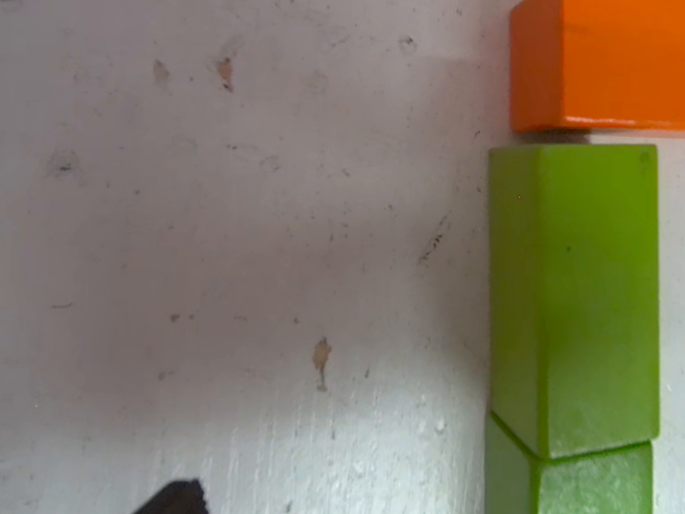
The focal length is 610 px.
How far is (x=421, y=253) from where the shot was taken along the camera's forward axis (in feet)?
0.476

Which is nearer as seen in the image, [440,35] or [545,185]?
[545,185]

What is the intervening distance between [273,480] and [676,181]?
0.398ft

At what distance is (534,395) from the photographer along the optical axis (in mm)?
124

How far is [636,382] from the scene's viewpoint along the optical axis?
0.403ft

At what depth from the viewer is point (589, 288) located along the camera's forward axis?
11.9 cm

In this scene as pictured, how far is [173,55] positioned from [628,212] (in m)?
0.100

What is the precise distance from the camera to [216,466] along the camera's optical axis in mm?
146

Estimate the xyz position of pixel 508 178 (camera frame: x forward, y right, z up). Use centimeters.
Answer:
(13.1, 3.7, 1.6)

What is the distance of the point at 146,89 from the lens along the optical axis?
0.444ft

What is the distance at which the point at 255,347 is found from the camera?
0.144m

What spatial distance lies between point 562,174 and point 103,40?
0.096m

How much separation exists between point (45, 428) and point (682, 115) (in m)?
0.143

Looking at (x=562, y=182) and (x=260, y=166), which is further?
(x=260, y=166)

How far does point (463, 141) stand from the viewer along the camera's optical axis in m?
0.143

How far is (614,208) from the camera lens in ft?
0.387

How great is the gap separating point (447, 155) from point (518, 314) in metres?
0.039

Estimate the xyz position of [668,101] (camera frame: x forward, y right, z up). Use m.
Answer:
(0.117, 0.070, 0.031)

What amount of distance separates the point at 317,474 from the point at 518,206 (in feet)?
0.237

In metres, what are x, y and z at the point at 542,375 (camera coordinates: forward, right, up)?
(0.121, 0.041, -0.022)
